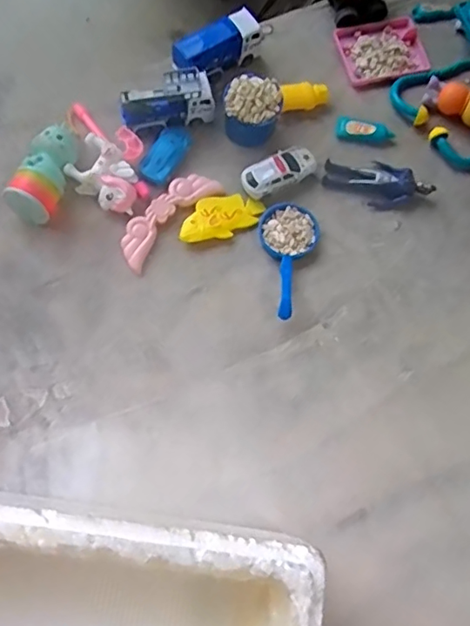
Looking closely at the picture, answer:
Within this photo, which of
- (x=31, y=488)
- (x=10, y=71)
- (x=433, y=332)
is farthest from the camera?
(x=10, y=71)

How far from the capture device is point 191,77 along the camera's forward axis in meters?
0.623

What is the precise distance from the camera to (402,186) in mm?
625

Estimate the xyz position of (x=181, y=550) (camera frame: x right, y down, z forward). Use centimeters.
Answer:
(-3.9, 17.2, 38.6)

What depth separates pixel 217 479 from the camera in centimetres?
53.6

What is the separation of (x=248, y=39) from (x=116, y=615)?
0.632 meters

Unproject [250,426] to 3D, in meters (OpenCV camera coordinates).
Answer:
(0.016, 0.117, 0.559)

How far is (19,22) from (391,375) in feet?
3.993

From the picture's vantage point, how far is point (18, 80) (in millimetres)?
1242

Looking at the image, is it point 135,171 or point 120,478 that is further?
point 135,171

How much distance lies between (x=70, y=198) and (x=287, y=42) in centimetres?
33.4

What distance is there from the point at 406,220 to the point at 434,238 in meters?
0.038

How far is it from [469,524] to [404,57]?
0.541m

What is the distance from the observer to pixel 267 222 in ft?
2.021

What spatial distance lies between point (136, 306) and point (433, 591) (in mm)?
411

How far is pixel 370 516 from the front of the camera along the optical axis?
0.533m

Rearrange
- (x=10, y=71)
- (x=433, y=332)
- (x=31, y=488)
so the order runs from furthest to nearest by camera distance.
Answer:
(x=10, y=71) → (x=433, y=332) → (x=31, y=488)

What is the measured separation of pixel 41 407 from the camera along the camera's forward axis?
558mm

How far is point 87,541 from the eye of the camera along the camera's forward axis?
384mm

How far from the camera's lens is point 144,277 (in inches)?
23.79

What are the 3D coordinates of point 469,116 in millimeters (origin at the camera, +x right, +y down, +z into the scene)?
(272, -228, 647)

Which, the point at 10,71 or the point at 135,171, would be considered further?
the point at 10,71

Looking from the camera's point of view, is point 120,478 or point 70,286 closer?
point 120,478
